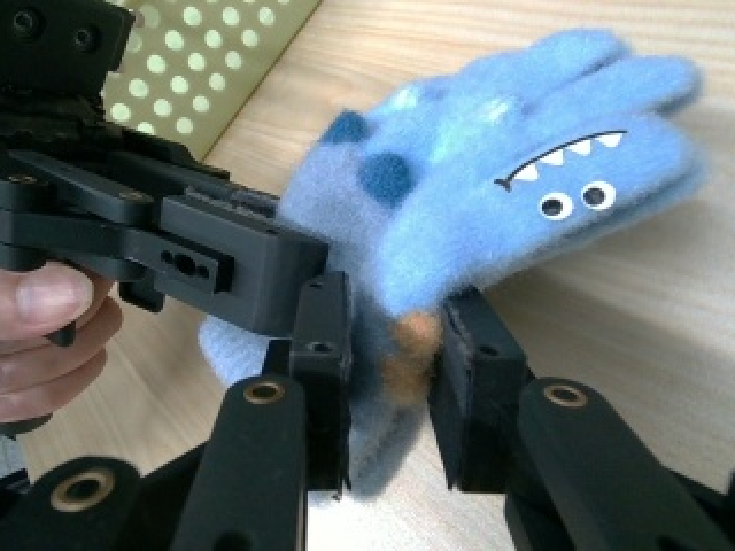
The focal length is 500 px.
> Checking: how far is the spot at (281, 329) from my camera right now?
roughly 10.1 centimeters
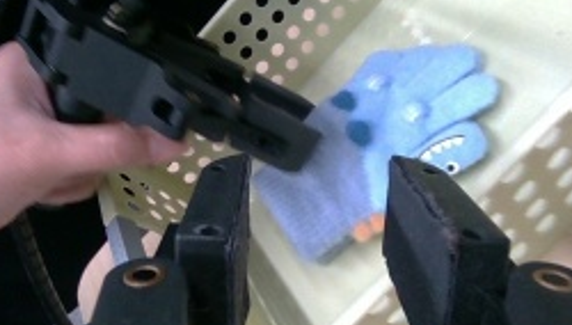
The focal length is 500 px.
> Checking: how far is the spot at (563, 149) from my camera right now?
roughly 16.4 centimeters
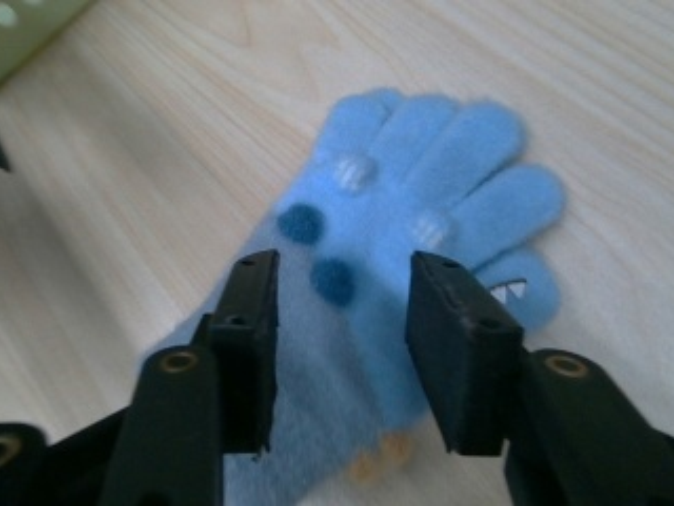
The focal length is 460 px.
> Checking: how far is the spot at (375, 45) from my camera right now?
roughly 17.4 centimeters
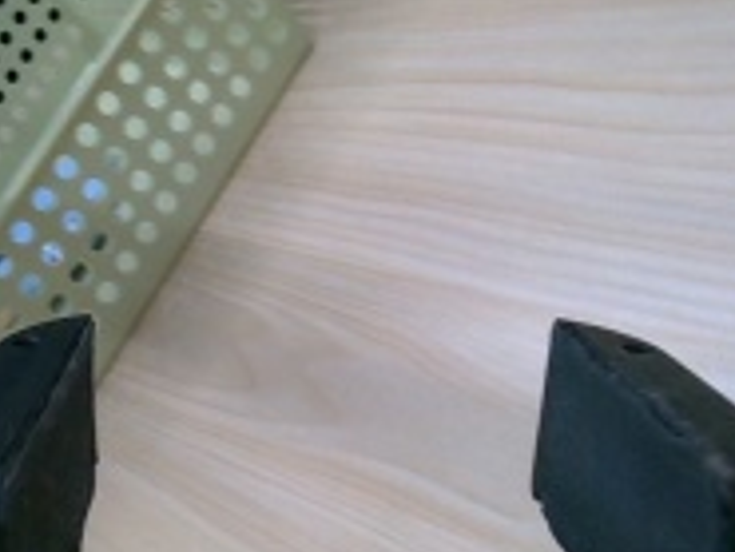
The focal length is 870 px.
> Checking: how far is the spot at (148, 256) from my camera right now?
roughly 35.5 centimeters
